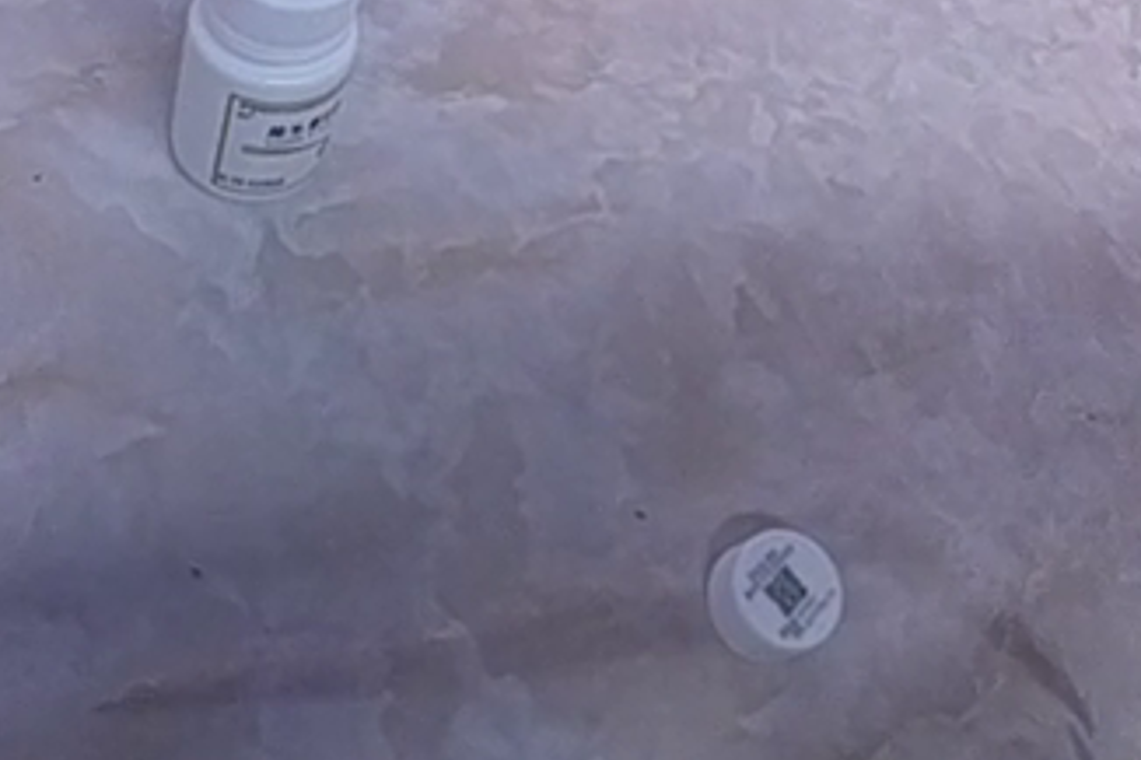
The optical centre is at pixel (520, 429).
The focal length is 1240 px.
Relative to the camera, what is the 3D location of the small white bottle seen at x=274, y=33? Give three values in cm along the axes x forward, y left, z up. [21.1, 4.4, 7.1]
